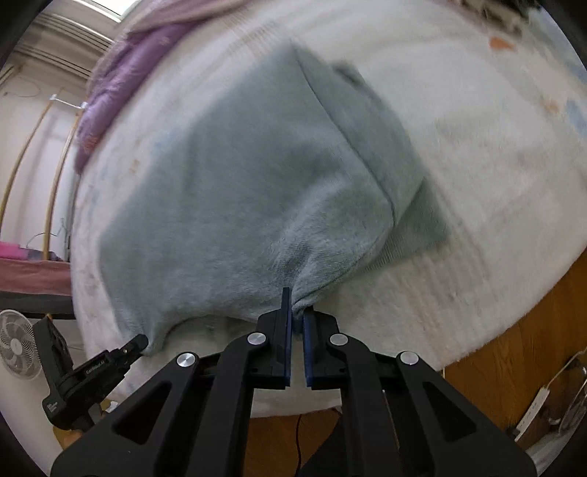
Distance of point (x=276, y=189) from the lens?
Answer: Point (x=276, y=189) lies at roughly 155 millimeters from the camera.
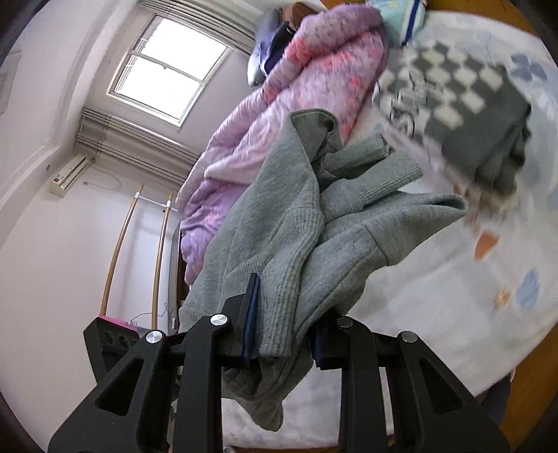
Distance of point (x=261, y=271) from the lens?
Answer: Point (x=261, y=271) lies at roughly 111 millimeters from the camera.
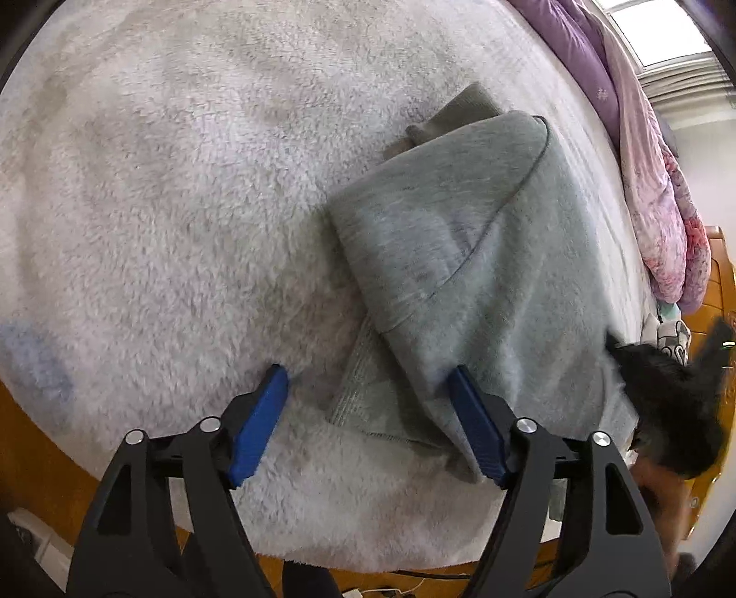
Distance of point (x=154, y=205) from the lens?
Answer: Point (x=154, y=205) lies at roughly 93 millimeters from the camera.
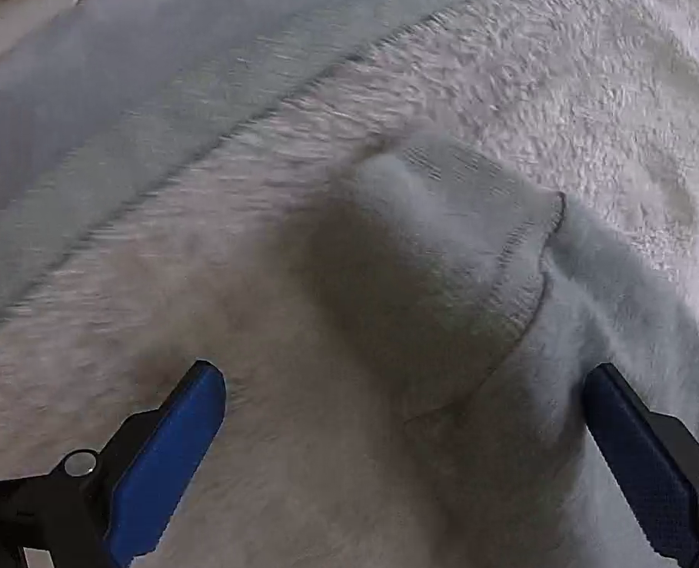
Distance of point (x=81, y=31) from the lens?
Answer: Point (x=81, y=31) lies at roughly 139 millimeters from the camera.
